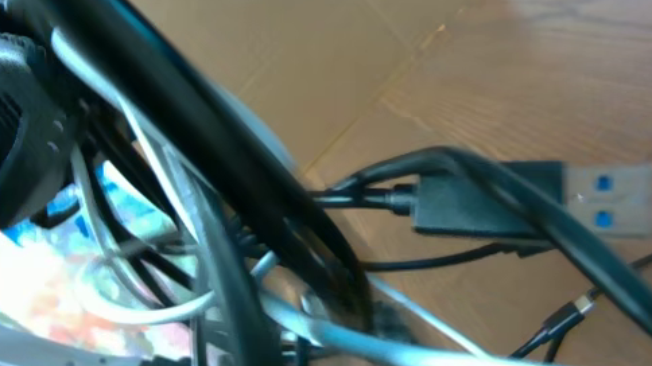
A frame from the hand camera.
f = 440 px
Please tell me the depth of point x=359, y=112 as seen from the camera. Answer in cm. 94.9 centimeters
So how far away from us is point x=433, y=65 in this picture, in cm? 82.9 centimeters
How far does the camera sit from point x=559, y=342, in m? 0.328 meters
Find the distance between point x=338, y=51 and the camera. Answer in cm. 89.7 centimeters
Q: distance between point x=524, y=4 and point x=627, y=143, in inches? 16.4 inches
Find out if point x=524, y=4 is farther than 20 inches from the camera yep
